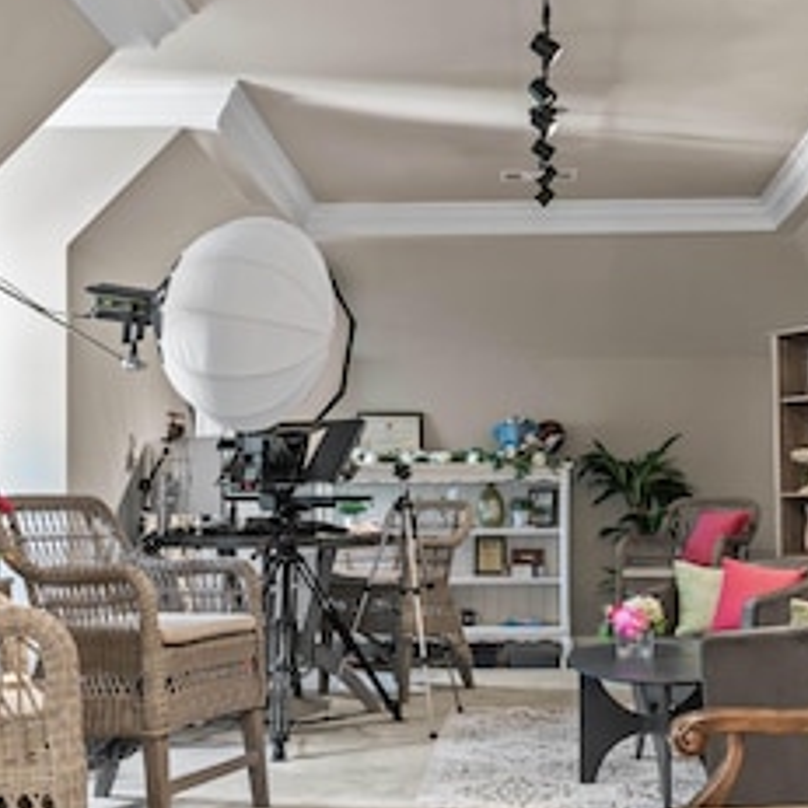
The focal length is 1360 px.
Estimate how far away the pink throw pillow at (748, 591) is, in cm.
470.7
